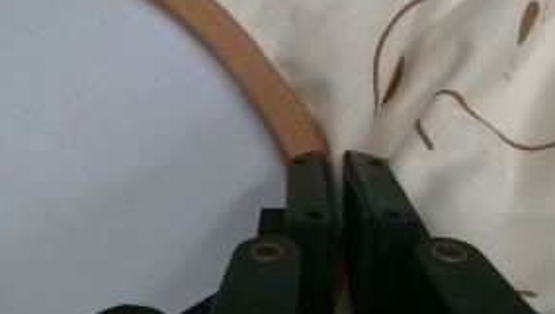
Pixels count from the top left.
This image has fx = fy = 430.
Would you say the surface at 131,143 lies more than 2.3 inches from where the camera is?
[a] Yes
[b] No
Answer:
[a]
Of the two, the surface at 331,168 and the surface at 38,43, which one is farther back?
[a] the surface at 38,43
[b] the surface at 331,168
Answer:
[a]
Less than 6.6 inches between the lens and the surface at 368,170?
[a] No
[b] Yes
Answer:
[b]
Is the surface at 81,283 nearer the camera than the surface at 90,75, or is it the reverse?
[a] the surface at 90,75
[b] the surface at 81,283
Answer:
[b]
